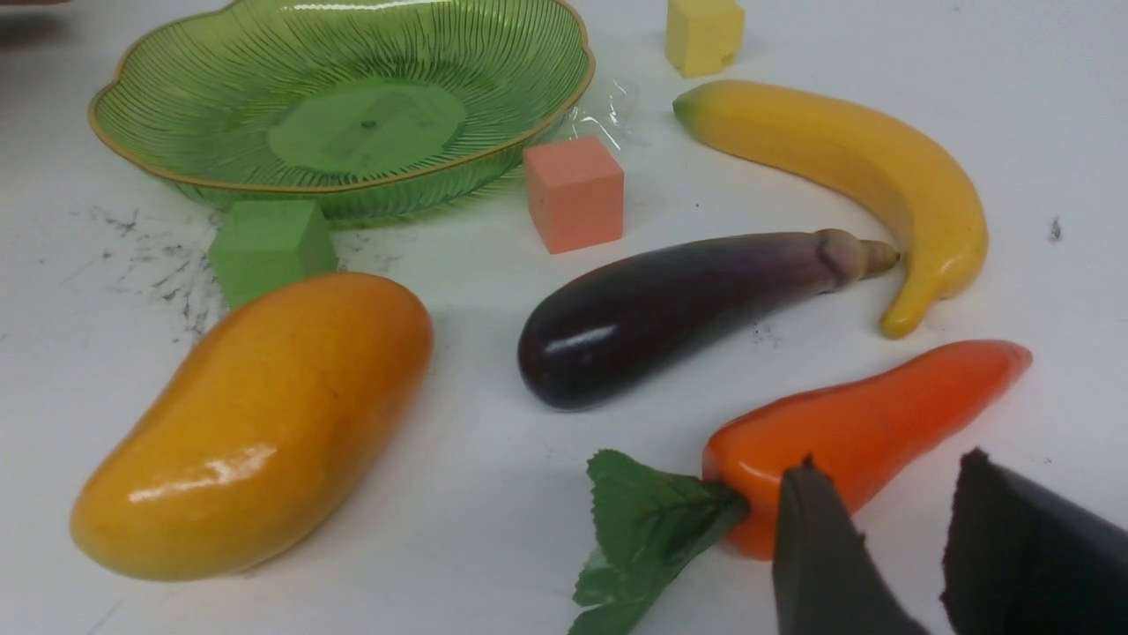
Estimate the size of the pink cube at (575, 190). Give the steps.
Physical span ≈ 4.7 cm
Edges: (566, 140), (587, 246)
Span in pixels = √((587 - 566)² + (246 - 140)²) = 108 px
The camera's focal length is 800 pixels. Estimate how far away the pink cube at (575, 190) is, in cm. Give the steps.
Depth = focal length × physical span / span in pixels = 800 × 4.7 / 108 = 34.8 cm
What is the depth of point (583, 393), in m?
0.271
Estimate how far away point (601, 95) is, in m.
0.463
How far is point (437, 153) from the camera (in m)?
0.423
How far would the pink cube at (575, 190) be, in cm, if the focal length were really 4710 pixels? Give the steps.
Depth = focal length × physical span / span in pixels = 4710 × 4.7 / 108 = 205.0 cm
